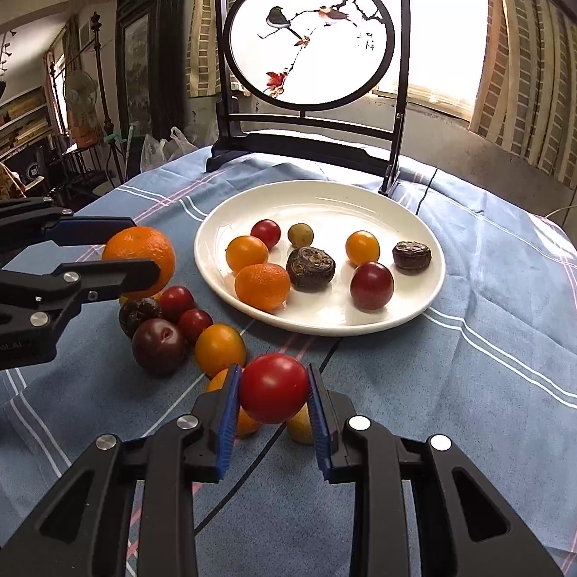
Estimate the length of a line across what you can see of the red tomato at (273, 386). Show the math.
Real span: about 2.9 cm
Edges: (273, 353), (273, 424)
Span in the image = 424 - 353 = 71 px
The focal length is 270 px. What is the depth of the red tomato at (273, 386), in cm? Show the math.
Distance = focal length * real span / span in the image = 270 * 2.9 / 71 = 11.0 cm
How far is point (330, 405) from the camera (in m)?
0.09
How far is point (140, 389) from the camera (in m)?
0.19
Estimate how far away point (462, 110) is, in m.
0.63
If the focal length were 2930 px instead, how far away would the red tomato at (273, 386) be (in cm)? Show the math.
Distance = focal length * real span / span in the image = 2930 * 2.9 / 71 = 119.7 cm
